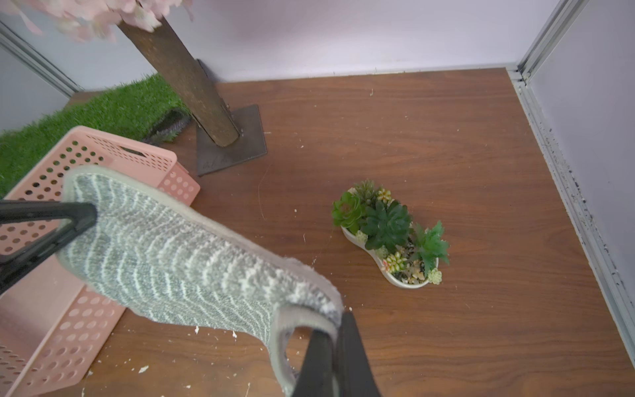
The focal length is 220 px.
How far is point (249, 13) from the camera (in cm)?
45.3
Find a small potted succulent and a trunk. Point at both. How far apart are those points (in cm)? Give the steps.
Small potted succulent: pixel (406, 250), depth ≈ 29.7 cm
Trunk: pixel (161, 47), depth ≈ 31.2 cm
Gap in the image plane ≈ 42.9 cm
Depth gap = 31.2 - 29.7 = 1.5 cm
Total distance = √(gap in the image plane² + depth gap²) = √(42.9² + 1.5²) = 42.9 cm
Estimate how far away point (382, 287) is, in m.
0.33
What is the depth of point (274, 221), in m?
0.40
